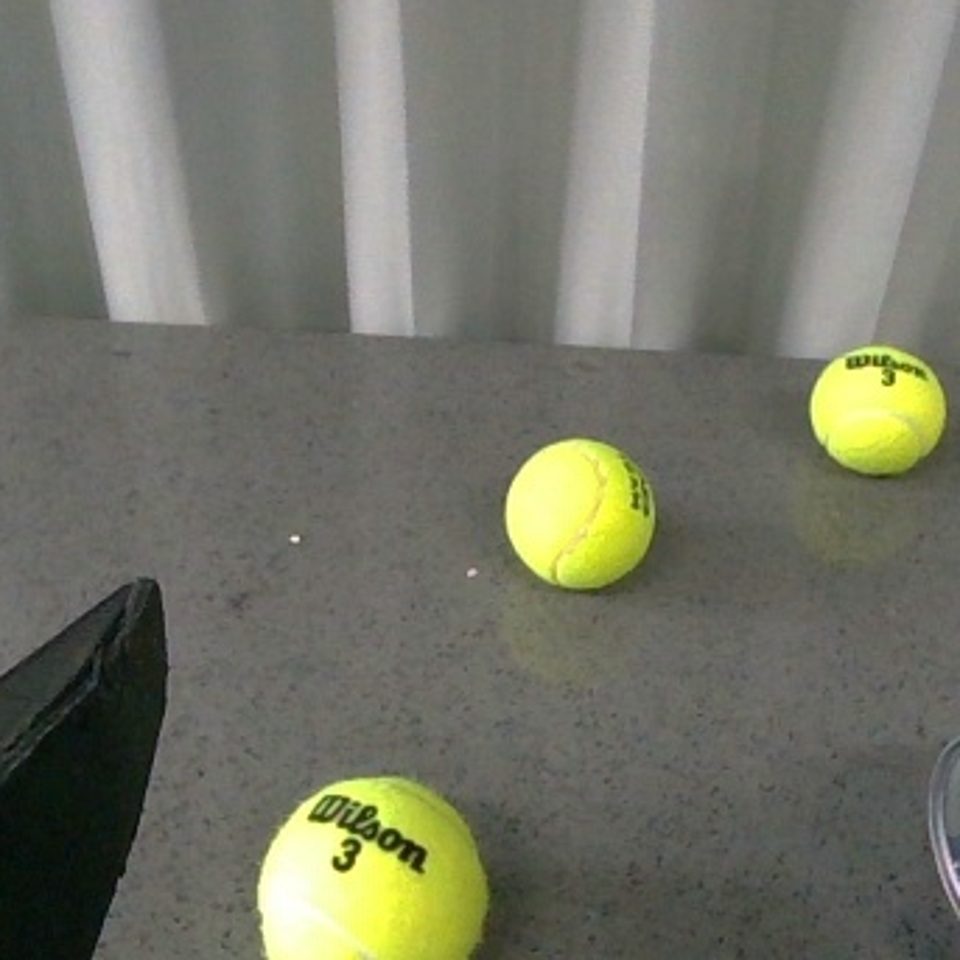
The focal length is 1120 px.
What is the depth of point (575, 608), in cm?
49.9
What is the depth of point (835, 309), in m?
0.694
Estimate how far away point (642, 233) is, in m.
0.662
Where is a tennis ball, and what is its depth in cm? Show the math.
Location: (373, 888)
Endpoints: (258, 899), (485, 899)
Span in the image = 485 - 258 = 227 px
Physical span ≈ 6.6 cm
Depth = focal length × physical span / span in the image = 1120 × 6.6 / 227 = 32.6 cm
